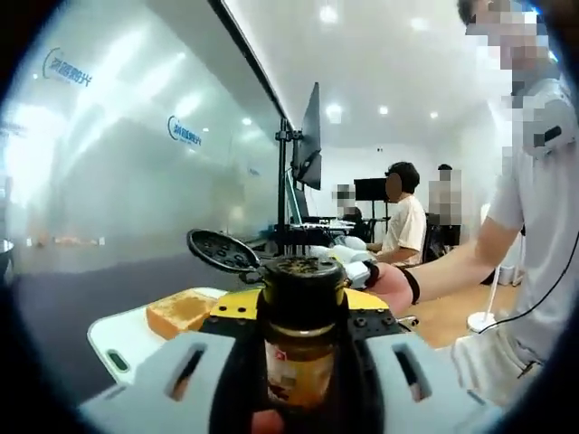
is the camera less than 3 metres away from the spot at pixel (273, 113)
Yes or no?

yes

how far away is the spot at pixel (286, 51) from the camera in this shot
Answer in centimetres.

127.3

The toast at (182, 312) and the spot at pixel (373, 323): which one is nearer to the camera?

spot at pixel (373, 323)

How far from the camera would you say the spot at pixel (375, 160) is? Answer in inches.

124.1

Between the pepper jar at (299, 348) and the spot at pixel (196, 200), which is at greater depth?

spot at pixel (196, 200)

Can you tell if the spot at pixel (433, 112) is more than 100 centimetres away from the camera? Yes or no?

yes

